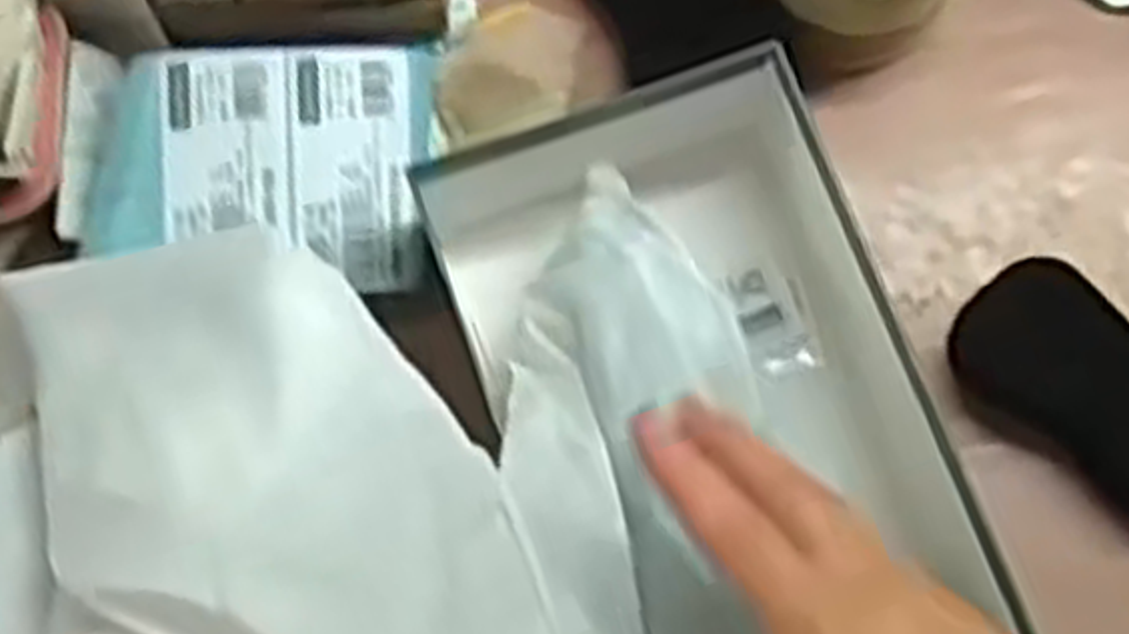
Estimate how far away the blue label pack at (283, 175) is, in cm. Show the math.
Opposite edges: (96, 150), (439, 150)
Physical span ~ 14.4 cm
Span in the image = 439 - 96 = 343 px
Focal length ~ 1550 px
Distance from the camera = focal length * physical span / span in the image = 1550 * 14.4 / 343 = 65.1 cm
